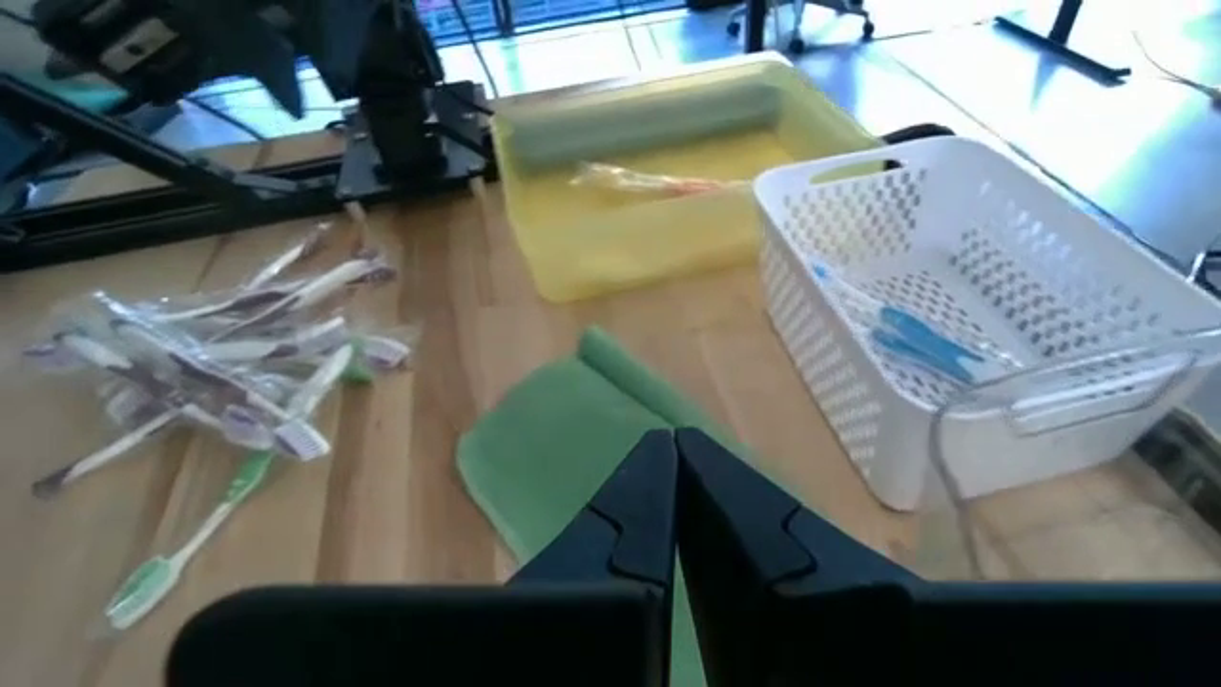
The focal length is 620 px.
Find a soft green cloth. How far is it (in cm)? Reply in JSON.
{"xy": [548, 441], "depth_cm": 33.0}
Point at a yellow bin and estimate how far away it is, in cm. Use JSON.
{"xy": [722, 121], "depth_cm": 54.4}
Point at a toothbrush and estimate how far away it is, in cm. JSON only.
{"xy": [149, 582], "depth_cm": 28.6}
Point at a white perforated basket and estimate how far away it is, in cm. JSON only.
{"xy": [956, 237], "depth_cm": 39.4}
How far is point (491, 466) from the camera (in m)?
0.33
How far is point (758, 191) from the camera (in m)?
0.34
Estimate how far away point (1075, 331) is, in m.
0.32
